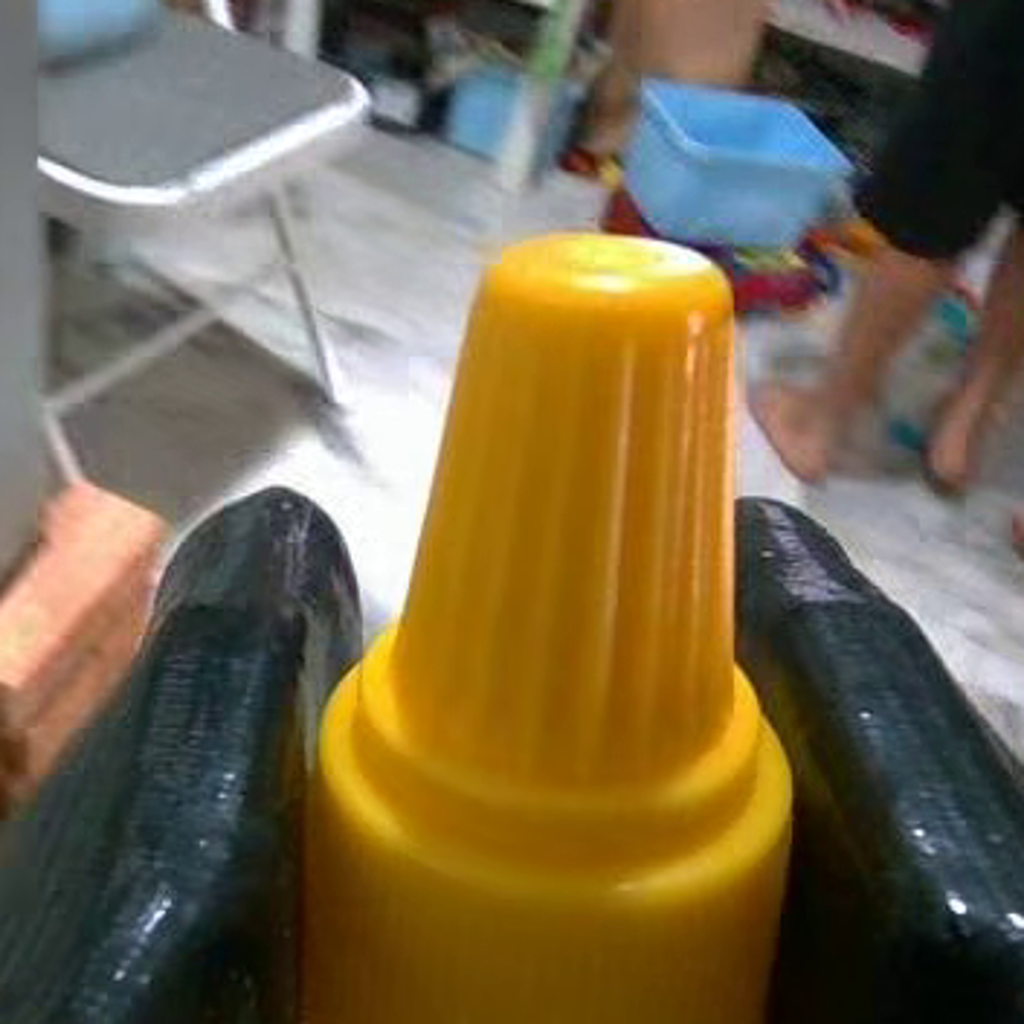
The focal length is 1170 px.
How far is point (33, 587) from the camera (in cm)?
85.1
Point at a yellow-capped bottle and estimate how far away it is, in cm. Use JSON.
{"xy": [538, 758], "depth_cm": 6.1}
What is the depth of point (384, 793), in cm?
6.7
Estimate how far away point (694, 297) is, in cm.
6.1
